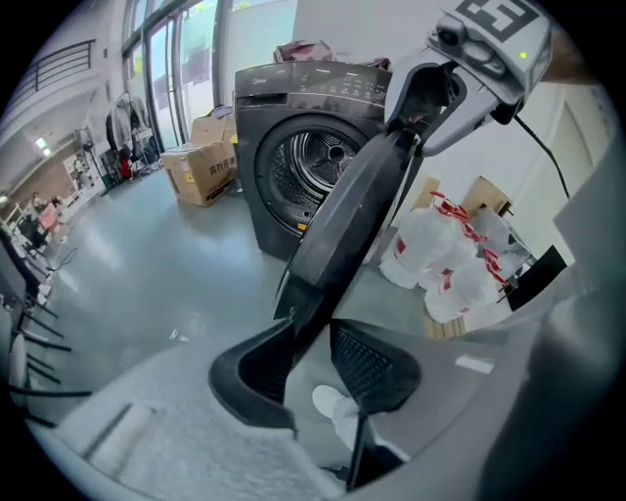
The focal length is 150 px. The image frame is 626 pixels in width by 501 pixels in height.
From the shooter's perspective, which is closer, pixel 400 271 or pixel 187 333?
pixel 187 333

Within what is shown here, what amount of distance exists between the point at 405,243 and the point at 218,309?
97.6 centimetres

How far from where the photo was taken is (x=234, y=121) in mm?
940

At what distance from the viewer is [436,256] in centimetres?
60.0

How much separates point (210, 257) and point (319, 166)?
0.786 metres

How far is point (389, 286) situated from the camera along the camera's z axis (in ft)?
2.702

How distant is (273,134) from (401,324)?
1.030m

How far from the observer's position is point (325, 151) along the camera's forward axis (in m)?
0.444

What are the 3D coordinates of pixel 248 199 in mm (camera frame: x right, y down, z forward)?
(-276, -216, 597)

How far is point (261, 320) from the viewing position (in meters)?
0.616

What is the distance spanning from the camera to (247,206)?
3.742 ft

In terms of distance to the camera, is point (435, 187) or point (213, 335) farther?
point (435, 187)

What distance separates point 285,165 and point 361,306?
0.744 meters

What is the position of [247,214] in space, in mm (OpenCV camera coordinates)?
(-500, -263, 1080)

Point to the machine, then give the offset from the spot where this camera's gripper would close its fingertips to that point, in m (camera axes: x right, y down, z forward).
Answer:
(308, 167), offset (-0.022, -0.353, 0.397)

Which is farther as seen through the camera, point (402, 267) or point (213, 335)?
point (402, 267)

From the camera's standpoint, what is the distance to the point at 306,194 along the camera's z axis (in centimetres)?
58.5

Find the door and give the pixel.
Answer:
(352, 216)

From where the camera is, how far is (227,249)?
2.787ft
